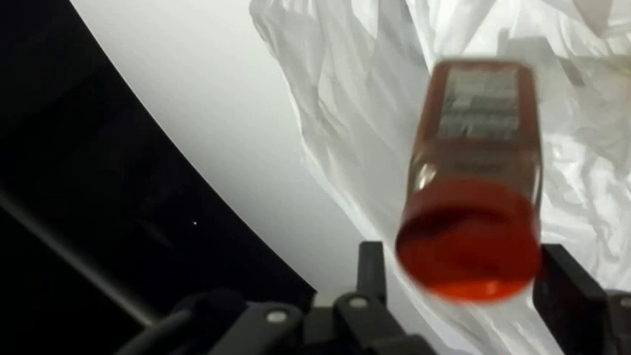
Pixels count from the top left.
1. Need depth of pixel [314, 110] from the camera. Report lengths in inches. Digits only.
10.2
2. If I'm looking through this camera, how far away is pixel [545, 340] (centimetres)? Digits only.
29.1
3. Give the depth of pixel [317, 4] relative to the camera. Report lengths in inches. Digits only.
9.9
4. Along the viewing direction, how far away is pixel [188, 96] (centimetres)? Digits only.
60.4
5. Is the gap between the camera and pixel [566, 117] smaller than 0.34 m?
yes
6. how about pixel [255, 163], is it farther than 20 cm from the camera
yes
